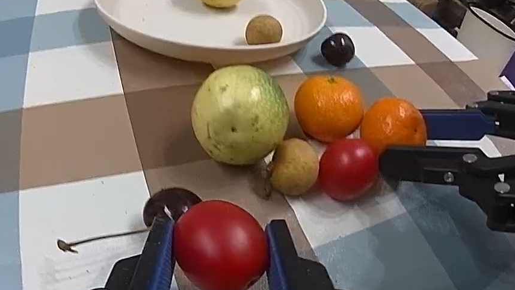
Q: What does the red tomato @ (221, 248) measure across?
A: 2.8 centimeters
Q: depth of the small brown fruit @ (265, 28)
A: 26.0 centimeters
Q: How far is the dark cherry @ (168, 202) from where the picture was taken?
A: 15.1 centimeters
